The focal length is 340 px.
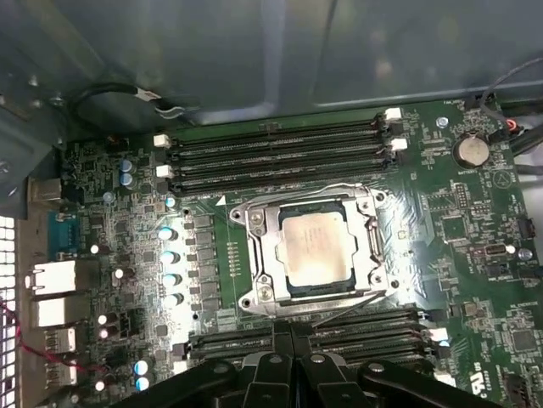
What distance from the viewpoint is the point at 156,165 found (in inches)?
8.80

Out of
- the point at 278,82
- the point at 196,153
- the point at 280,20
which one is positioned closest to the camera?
the point at 280,20

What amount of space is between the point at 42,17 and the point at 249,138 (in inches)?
4.91

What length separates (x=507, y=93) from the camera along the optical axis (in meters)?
0.236

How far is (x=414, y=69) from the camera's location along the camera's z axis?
193 millimetres

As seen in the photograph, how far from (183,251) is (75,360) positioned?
8.5cm

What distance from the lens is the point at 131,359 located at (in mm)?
203

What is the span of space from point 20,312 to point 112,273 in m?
0.050

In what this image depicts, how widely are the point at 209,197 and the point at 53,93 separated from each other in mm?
101

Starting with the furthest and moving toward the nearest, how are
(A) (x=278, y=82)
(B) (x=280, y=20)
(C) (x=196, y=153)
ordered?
(C) (x=196, y=153), (A) (x=278, y=82), (B) (x=280, y=20)

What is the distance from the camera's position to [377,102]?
0.745 feet

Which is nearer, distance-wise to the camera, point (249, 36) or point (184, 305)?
point (249, 36)

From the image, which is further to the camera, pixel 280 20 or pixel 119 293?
pixel 119 293

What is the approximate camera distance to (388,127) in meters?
0.215

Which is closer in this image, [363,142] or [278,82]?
[278,82]

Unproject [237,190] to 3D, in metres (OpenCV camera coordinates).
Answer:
(-0.021, -0.011, 0.221)

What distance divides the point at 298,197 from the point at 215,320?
0.093 metres

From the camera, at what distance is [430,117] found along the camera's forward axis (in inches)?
9.07

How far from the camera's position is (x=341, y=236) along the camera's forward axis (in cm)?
20.9

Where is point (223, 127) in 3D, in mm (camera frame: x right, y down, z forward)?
(-31, -54, 228)

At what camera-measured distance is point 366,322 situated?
206 mm

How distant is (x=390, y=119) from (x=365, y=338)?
5.42 inches

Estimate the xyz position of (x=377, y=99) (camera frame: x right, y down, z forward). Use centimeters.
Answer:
(7.2, -7.3, 22.5)
